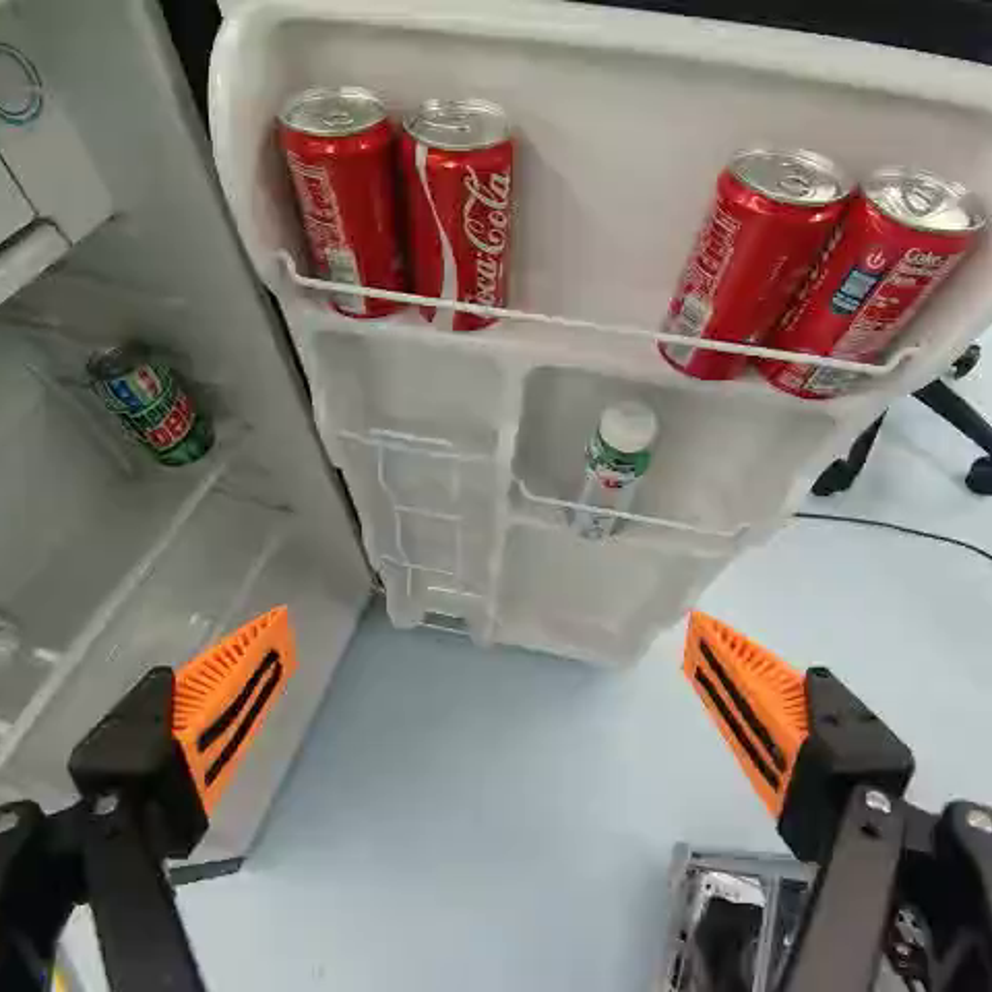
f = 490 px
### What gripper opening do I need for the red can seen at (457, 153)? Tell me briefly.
The red can seen at (457, 153) is roughly 53mm across.

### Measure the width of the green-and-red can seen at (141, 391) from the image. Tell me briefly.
The green-and-red can seen at (141, 391) measures 62mm across.

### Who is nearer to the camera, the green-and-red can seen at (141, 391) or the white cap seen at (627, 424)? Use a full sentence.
Between the green-and-red can seen at (141, 391) and the white cap seen at (627, 424), the one that comes first in depth is the white cap.

